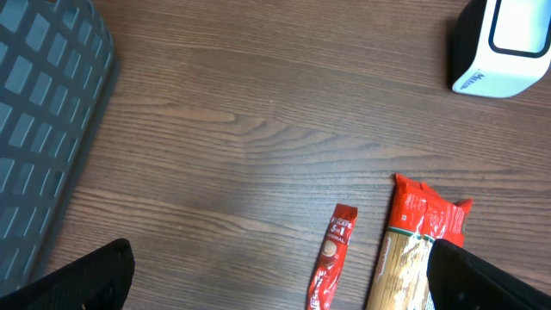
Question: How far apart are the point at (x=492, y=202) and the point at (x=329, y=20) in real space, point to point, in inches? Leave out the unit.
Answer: 12.7

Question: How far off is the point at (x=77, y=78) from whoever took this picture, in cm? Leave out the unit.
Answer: 28.2

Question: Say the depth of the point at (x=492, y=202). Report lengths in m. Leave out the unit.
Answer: 0.348

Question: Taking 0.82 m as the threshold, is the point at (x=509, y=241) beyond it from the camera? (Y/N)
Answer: N

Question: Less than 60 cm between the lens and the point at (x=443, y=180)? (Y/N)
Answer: Y

